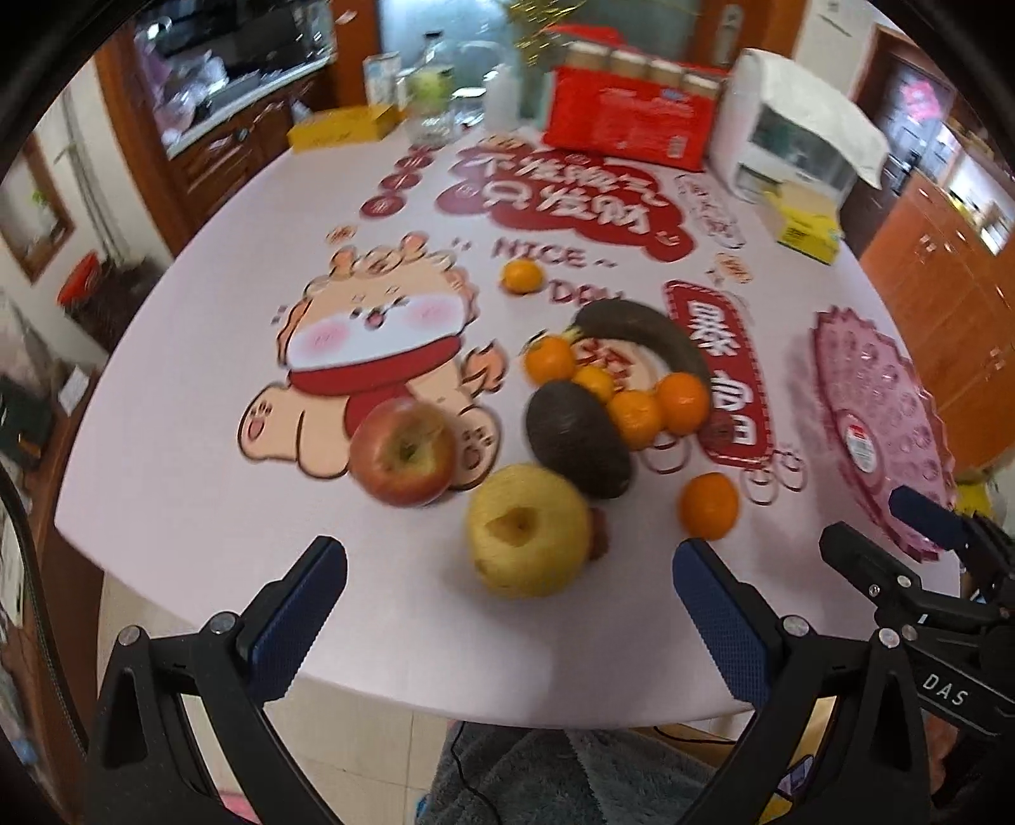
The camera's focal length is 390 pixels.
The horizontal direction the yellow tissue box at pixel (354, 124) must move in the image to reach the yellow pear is right.
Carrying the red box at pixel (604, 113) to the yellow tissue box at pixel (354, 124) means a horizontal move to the left in the frame.
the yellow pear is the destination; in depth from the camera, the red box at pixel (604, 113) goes closer
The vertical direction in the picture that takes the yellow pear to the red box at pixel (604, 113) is up.
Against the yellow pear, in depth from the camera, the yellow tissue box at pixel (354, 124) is farther.
